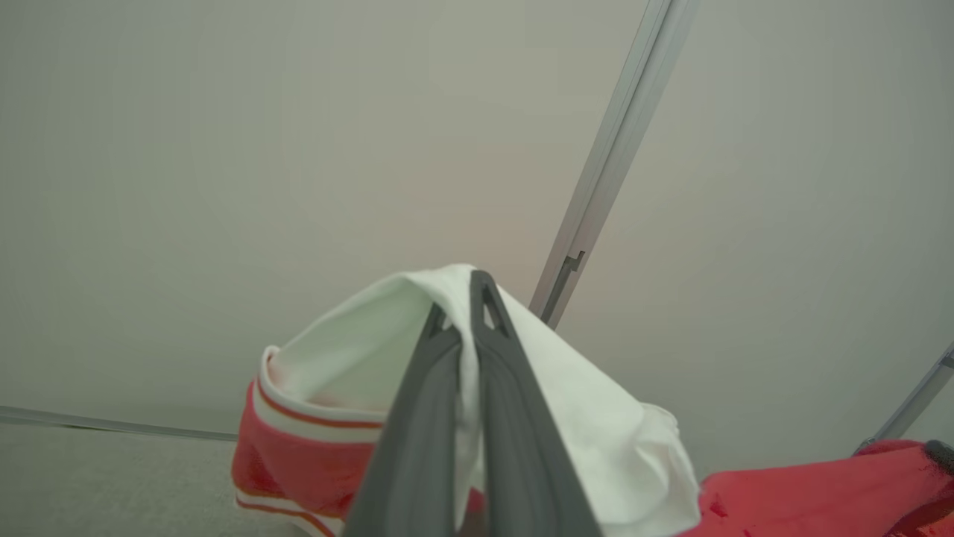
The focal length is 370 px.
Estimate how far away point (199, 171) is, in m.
0.433
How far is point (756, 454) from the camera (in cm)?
76.3
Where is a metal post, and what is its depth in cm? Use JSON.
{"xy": [611, 164], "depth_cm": 47.3}
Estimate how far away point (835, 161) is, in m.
0.504
